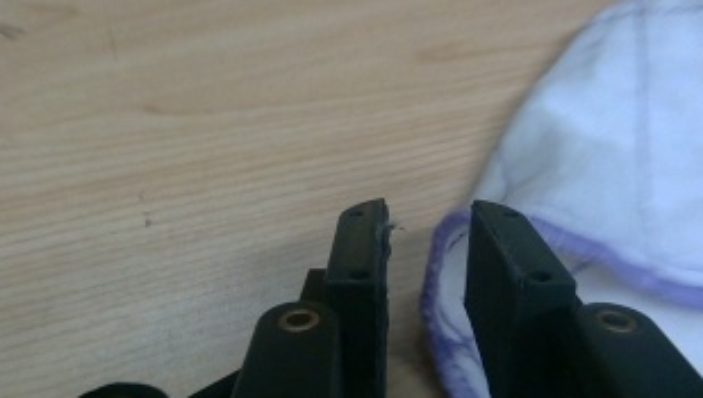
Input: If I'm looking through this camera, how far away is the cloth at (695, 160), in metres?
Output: 0.156
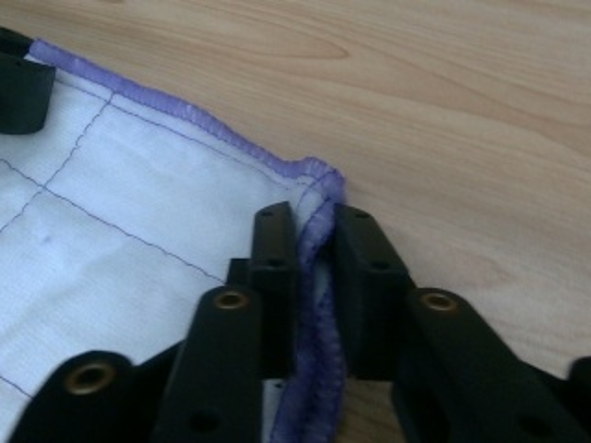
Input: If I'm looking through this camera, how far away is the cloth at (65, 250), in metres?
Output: 0.096
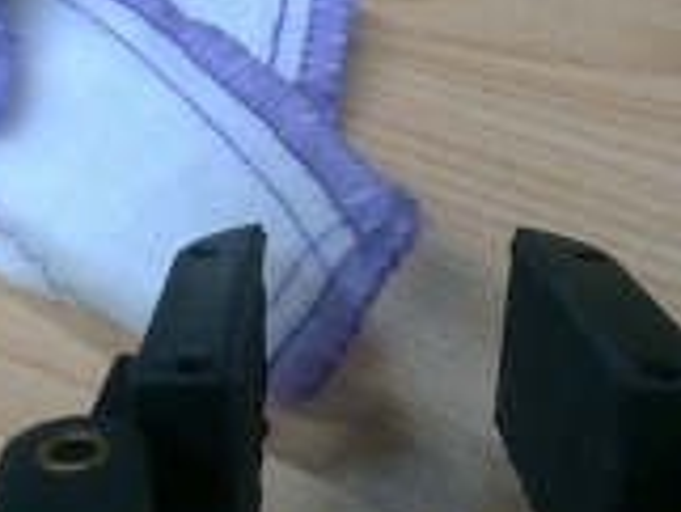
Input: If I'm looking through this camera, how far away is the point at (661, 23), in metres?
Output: 0.165
